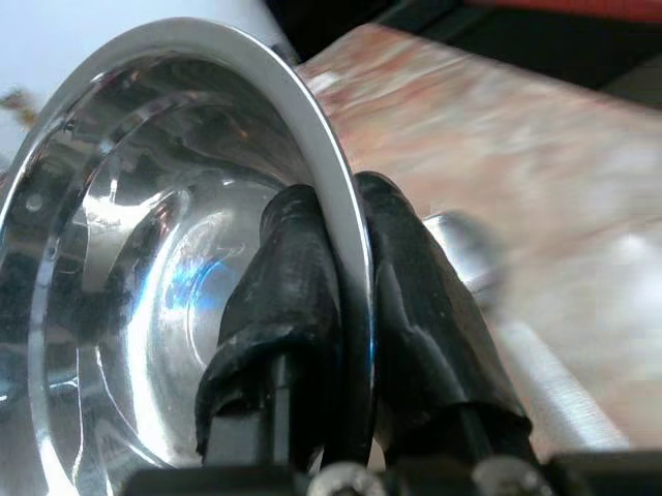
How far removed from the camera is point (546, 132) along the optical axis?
261 millimetres

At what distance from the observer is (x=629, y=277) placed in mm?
161

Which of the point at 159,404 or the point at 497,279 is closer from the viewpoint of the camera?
the point at 159,404

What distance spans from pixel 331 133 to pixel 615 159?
8.13 inches

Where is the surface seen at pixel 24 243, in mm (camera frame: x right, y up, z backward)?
(-102, -1, -138)

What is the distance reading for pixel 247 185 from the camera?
12.8cm

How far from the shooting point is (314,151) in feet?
0.22

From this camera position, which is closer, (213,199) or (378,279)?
(378,279)

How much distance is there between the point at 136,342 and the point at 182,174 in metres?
0.06

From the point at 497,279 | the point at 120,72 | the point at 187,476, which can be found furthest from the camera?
the point at 497,279

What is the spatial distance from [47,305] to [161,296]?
0.04m

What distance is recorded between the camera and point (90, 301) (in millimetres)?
149

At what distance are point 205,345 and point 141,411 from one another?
0.109 ft

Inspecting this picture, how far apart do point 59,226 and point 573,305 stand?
194mm

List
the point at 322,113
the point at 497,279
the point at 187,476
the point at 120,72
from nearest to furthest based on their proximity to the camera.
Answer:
the point at 187,476 < the point at 322,113 < the point at 120,72 < the point at 497,279

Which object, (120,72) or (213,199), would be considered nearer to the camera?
(120,72)

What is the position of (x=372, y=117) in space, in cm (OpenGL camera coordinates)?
(4.7, 13.5, -45.6)

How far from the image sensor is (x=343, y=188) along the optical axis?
64 millimetres

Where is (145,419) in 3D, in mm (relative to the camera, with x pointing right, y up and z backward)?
(-61, -59, -137)

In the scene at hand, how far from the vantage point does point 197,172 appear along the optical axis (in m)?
0.14

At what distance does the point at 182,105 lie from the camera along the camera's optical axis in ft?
0.40

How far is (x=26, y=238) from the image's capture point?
138 millimetres

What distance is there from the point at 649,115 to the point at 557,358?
15.8 cm
